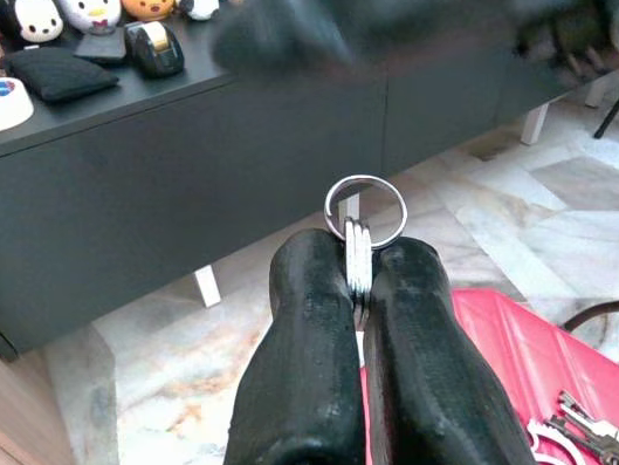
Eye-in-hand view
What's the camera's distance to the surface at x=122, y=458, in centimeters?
86cm.
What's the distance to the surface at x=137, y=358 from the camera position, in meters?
1.02m.
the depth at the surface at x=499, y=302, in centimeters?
51cm.
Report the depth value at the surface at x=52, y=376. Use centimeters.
99cm.
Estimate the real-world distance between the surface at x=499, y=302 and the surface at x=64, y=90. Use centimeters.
60cm.
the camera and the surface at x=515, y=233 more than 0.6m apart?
Yes.
